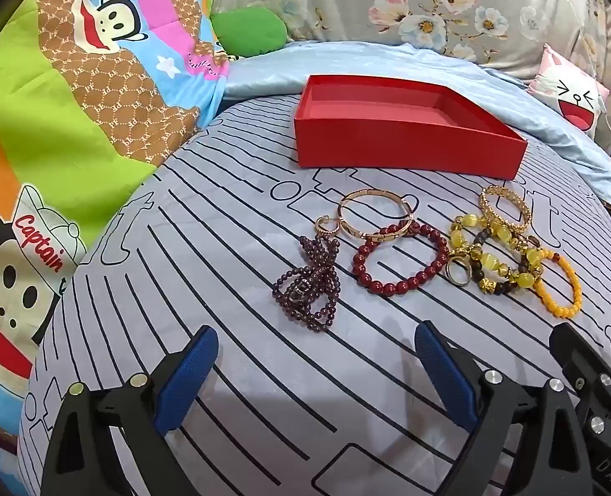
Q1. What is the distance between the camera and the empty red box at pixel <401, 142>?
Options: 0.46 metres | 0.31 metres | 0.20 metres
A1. 0.20 metres

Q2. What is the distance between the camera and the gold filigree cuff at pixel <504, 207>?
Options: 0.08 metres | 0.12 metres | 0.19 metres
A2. 0.19 metres

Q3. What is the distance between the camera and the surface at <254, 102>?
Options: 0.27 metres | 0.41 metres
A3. 0.41 metres

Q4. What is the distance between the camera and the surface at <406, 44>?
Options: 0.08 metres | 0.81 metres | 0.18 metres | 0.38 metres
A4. 0.81 metres

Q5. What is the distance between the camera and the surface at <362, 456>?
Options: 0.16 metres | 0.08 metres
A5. 0.08 metres

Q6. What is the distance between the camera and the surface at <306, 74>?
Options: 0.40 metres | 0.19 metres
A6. 0.40 metres

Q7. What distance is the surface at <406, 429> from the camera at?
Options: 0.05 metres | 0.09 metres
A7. 0.09 metres

